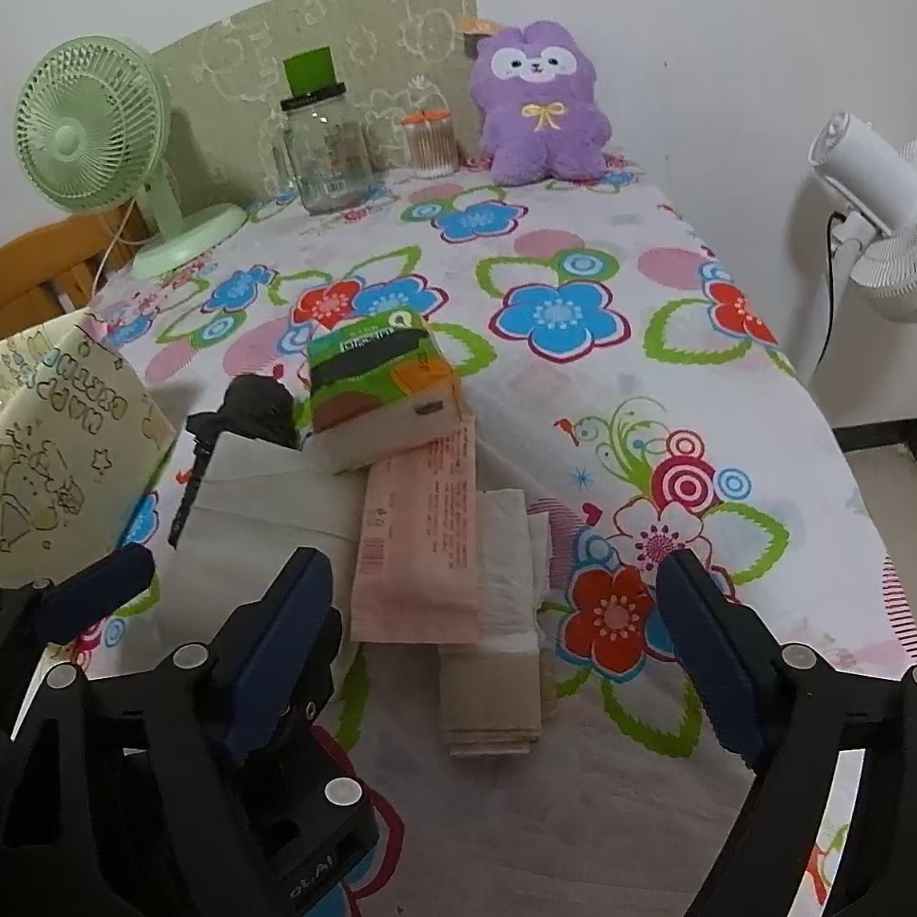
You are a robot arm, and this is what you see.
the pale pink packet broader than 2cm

Yep

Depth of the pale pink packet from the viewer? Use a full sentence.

Along the camera's viewing axis, the pale pink packet is 15.5cm out.

